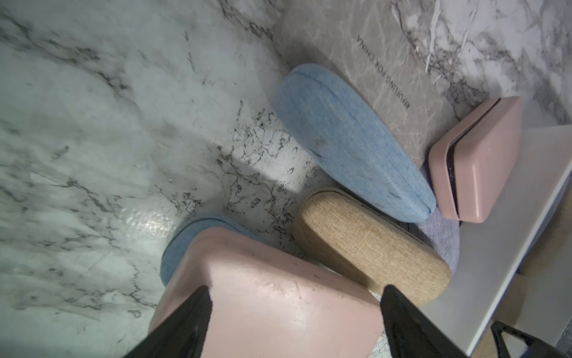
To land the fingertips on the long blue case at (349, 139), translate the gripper 1 inch right, 2 inches up and 2 inches forward.
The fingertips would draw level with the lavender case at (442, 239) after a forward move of 4 inches.
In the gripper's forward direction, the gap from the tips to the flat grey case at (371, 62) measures 4 inches.
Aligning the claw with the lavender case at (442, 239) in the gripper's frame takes 6 inches right and 2 inches down.
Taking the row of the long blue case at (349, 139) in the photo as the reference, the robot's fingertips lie below it.
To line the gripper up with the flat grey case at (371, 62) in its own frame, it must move 4 inches up.
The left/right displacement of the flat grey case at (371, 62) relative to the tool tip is 2 inches right.
